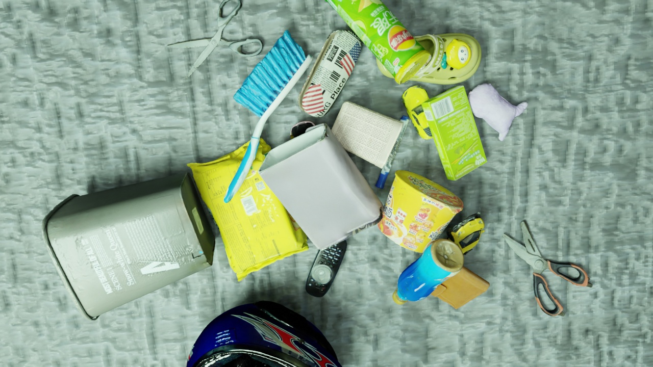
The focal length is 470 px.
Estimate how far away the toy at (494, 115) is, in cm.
87.3
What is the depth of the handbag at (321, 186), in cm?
83.5
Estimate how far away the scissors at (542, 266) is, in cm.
94.8
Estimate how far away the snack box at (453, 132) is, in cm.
86.7
